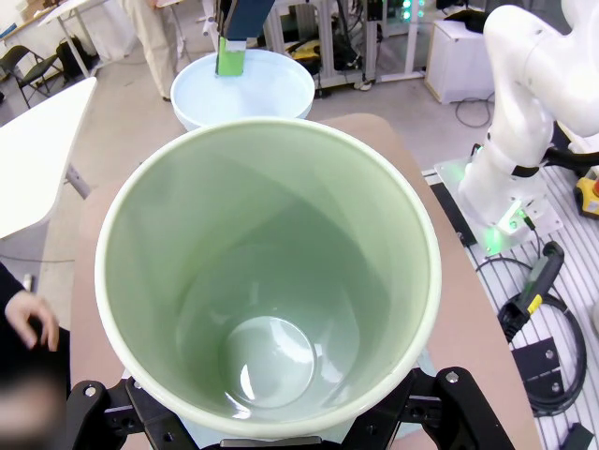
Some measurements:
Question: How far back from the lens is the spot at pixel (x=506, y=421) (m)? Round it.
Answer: ~0.3 metres

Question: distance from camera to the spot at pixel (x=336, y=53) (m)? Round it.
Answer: ~1.9 metres

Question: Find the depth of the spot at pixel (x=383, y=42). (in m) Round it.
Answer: ~2.4 metres

